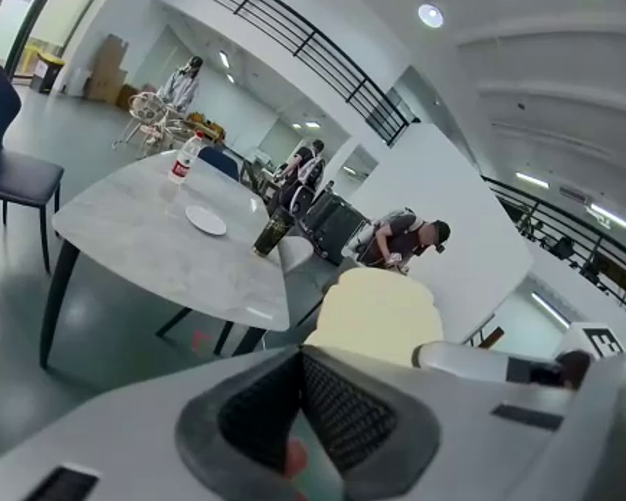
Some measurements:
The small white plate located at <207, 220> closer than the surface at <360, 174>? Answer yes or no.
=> Yes.
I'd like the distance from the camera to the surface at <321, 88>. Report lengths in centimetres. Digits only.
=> 389.8
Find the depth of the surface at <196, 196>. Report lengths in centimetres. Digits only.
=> 77.2
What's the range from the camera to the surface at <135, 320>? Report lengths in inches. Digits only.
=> 35.2
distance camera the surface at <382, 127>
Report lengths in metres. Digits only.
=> 4.581
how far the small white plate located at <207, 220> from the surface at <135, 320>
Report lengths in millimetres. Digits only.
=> 754
